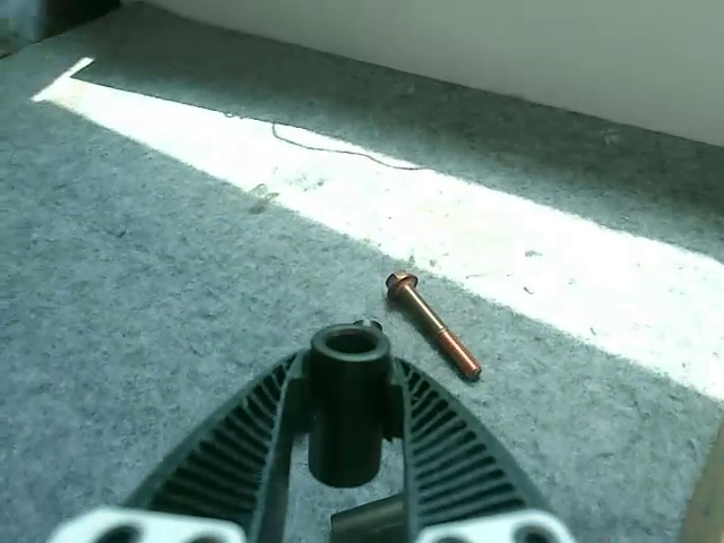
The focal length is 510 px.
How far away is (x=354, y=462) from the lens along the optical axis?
0.120 meters

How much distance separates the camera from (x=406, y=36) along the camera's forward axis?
0.474 metres

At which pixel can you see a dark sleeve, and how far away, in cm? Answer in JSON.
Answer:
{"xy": [348, 411], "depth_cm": 11.4}

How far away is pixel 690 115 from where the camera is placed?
1.271ft

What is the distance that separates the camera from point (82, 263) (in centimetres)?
33.8

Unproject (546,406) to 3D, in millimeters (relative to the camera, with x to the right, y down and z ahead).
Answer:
(85, 66, 252)

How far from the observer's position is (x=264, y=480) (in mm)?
84

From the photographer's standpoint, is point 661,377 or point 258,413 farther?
point 661,377

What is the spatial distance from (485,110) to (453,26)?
78 millimetres

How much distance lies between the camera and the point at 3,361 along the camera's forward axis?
288 millimetres

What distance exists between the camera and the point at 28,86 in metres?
0.519

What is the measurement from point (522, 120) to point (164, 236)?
296 millimetres

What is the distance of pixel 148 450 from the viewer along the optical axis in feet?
0.812

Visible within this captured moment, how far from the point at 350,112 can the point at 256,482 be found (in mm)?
405

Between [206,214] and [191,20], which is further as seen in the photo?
[191,20]

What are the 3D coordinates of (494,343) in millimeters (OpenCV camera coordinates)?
(66, 39, 279)

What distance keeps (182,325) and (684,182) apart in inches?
13.78

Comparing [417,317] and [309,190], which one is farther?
[309,190]
